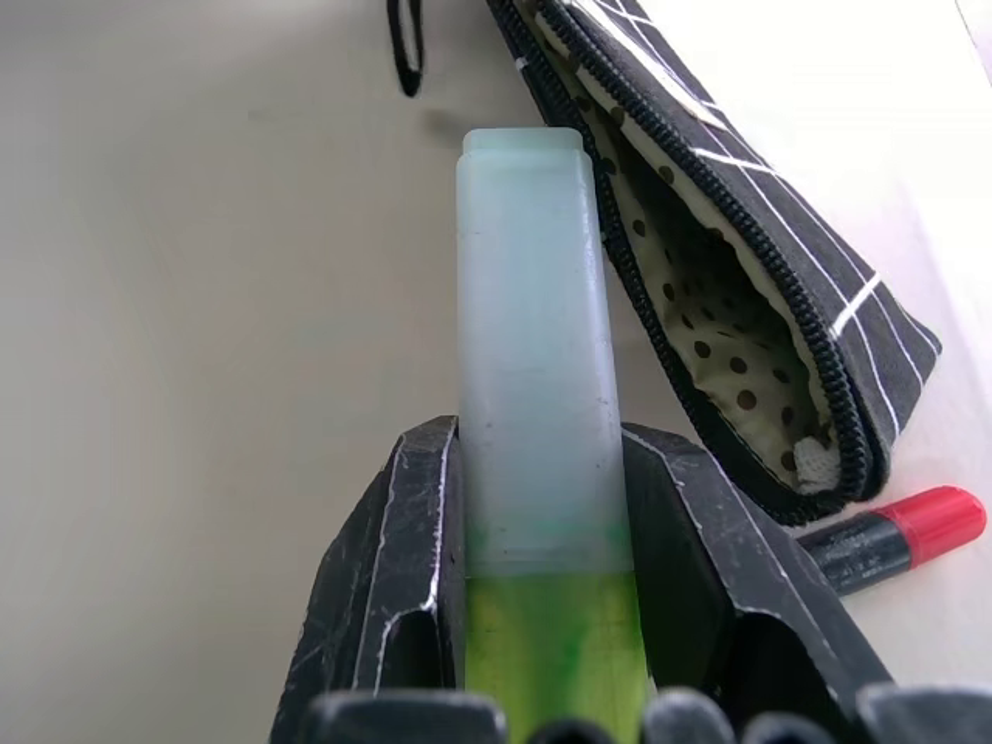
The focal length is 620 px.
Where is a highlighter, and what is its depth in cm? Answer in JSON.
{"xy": [527, 374], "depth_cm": 9.0}
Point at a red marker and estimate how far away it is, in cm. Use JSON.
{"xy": [899, 535], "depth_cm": 17.1}
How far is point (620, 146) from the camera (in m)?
0.11
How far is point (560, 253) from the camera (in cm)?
9.8
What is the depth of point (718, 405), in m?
0.11
